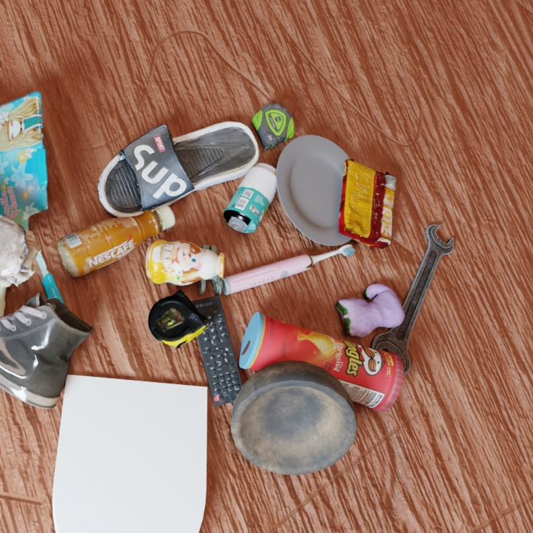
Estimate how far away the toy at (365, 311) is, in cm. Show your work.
Edge pixels: (343, 321), (399, 299)
Physical size parallel to the image plane ≈ 9.1 cm
Size in pixels = √((399 - 343)² + (321 - 299)²) = 60 px
Focal length ≈ 680 px
Depth = focal length × physical size / size in pixels = 680 × 9.1 / 60 = 103.1 cm
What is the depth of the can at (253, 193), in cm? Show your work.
Edge pixels: (271, 165), (234, 230)
Physical size parallel to the image plane ≈ 11.1 cm
Size in pixels = √((271 - 234)² + (230 - 165)²) = 75 px
Depth = focal length × physical size / size in pixels = 680 × 11.1 / 75 = 100.6 cm
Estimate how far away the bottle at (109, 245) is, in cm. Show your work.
Edge pixels: (61, 260), (174, 215)
Physical size parallel to the image plane ≈ 17.0 cm
Size in pixels = √((174 - 61)² + (260 - 215)²) = 122 px
Depth = focal length × physical size / size in pixels = 680 × 17.0 / 122 = 94.8 cm
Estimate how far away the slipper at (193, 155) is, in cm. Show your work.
Edge pixels: (98, 190), (252, 132)
Physical size parallel to the image plane ≈ 24.3 cm
Size in pixels = √((252 - 98)² + (190 - 132)²) = 165 px
Depth = focal length × physical size / size in pixels = 680 × 24.3 / 165 = 100.1 cm
